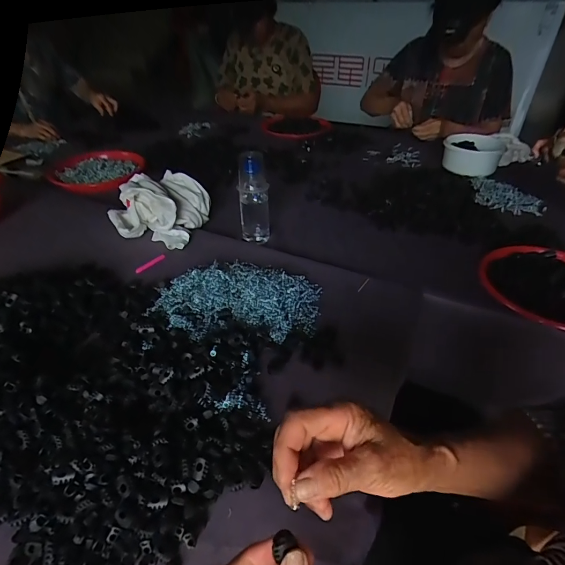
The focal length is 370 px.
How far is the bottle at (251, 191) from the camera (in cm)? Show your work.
Endpoints: (252, 150), (254, 242)
Actual span ~ 18.6 cm
Span in the image = sqrt((254 - 252)**2 + (242 - 150)**2) = 92 px
Distance from the camera = focal length * actual span / span in the image = 370 * 18.6 / 92 = 74.8 cm
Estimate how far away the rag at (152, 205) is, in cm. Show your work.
Endpoints: (107, 212), (209, 212)
Actual span ~ 21.9 cm
Span in the image = 209 - 107 = 102 px
Distance from the camera = focal length * actual span / span in the image = 370 * 21.9 / 102 = 79.4 cm
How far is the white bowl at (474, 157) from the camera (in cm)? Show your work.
Endpoints: (443, 153), (504, 153)
Actual span ~ 17.6 cm
Span in the image = 504 - 443 = 61 px
Distance from the camera = focal length * actual span / span in the image = 370 * 17.6 / 61 = 106.8 cm
